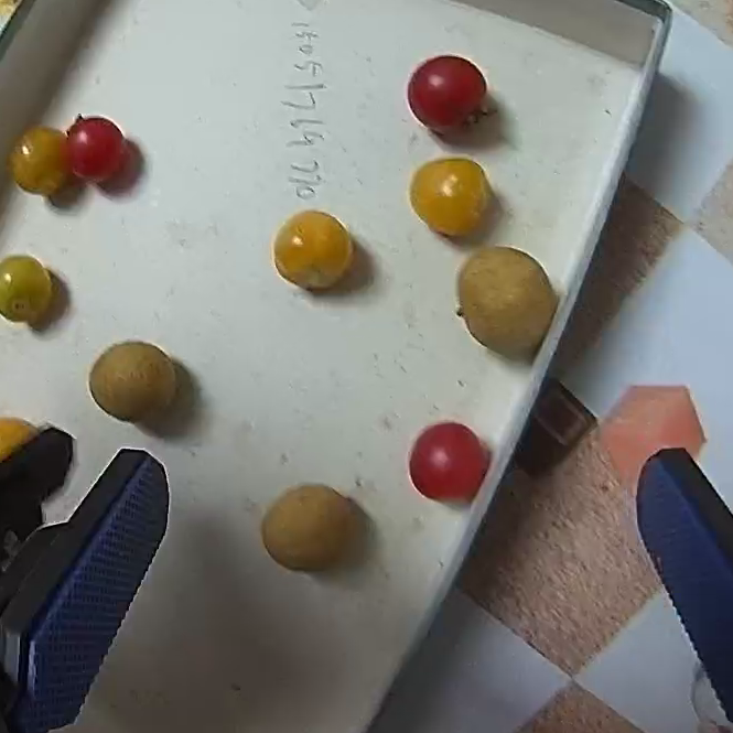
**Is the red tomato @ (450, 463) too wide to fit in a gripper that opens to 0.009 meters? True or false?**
true

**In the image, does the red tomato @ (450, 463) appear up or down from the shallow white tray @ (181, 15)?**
down

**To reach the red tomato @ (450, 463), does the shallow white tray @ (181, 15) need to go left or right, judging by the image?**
right

